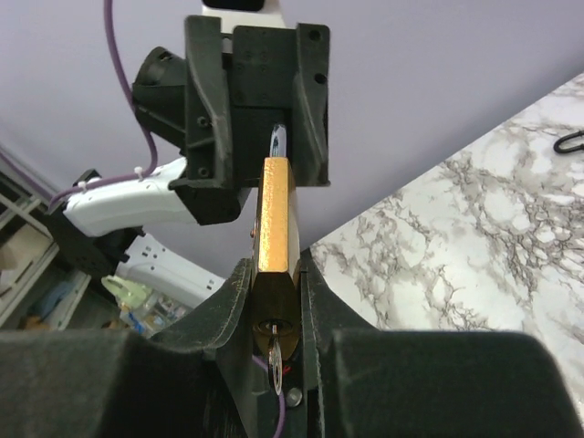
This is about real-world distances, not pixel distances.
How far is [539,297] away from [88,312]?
3191 mm

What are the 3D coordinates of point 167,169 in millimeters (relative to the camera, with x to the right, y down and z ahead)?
(-141, -57, 396)

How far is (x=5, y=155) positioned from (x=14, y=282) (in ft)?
6.275

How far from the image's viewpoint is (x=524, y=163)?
61.7cm

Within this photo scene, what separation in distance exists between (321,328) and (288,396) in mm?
555

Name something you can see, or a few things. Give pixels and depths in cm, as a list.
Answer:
- rectangular brass padlock (275, 210): 11.5 cm

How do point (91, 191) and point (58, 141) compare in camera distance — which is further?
point (58, 141)

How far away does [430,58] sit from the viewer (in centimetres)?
67.7

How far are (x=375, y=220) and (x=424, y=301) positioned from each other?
0.789 feet

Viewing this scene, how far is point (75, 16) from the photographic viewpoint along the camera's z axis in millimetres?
564

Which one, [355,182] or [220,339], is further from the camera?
[355,182]

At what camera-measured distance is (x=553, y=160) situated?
1.919 ft

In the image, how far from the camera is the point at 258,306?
11.0cm

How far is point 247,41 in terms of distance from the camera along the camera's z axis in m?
0.220

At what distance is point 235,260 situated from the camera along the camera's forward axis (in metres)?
0.883

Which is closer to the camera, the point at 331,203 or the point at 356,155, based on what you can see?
the point at 356,155

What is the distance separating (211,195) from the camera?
0.345 meters

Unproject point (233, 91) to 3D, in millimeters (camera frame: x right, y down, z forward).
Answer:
(-38, -80, 222)
